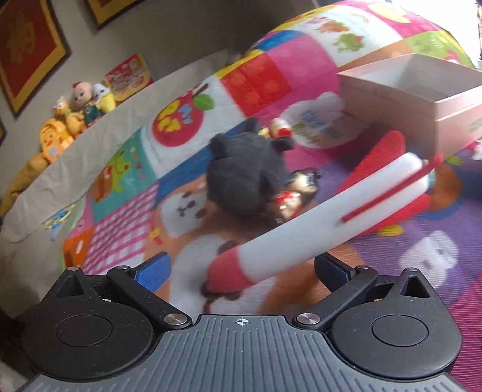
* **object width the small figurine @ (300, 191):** 3 centimetres
